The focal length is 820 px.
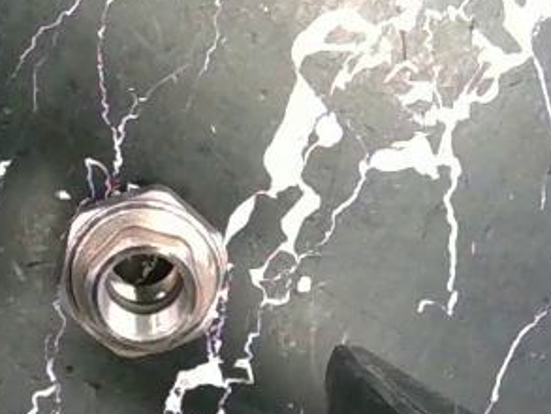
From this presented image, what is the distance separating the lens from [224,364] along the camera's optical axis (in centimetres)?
23.5

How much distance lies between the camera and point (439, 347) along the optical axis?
0.802ft

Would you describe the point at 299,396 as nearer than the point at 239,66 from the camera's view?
No

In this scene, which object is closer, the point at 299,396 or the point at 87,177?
the point at 87,177

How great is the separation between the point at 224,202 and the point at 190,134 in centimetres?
2.1

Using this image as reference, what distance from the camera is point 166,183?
0.22 metres

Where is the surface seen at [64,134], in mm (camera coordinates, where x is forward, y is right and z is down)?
(214, -57, -19)

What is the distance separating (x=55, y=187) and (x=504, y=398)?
0.477 ft

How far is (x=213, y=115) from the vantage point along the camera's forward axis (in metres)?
0.22

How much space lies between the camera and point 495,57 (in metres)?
0.23

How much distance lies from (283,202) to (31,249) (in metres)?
0.07

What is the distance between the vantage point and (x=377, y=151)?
0.753 ft

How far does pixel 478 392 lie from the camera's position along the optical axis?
0.819 ft

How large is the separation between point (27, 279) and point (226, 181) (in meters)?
0.06

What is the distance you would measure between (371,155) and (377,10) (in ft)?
0.12

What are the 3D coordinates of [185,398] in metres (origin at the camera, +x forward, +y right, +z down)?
(0.235, -0.027, 0.056)

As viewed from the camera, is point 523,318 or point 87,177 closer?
point 87,177

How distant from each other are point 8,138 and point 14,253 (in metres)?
0.03

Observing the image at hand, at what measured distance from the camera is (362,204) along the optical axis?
232 millimetres

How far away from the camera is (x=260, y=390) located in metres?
0.24

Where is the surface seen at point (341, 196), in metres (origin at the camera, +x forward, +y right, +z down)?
(0.230, 0.017, -0.003)
